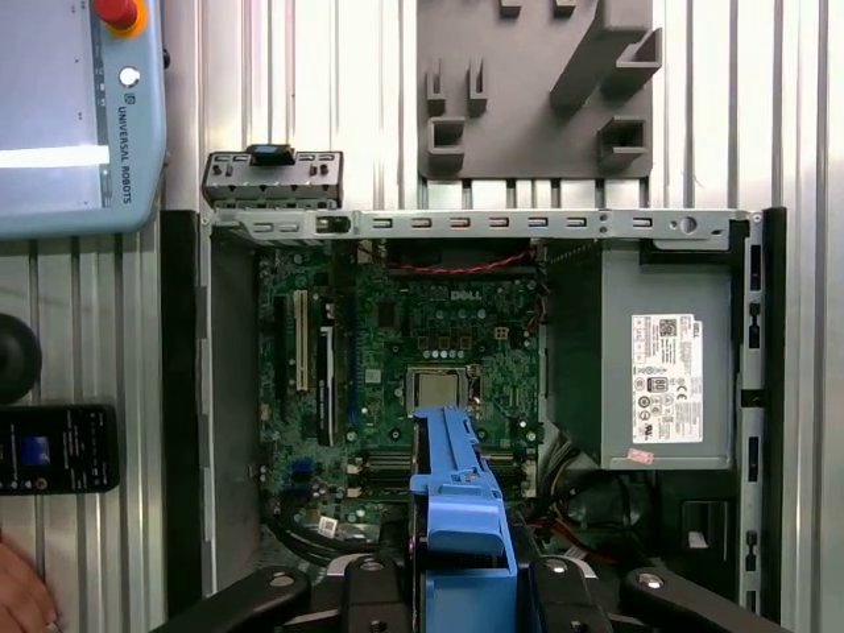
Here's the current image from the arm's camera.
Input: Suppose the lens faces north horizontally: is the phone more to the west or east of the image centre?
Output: west
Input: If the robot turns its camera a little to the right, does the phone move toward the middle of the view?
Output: no
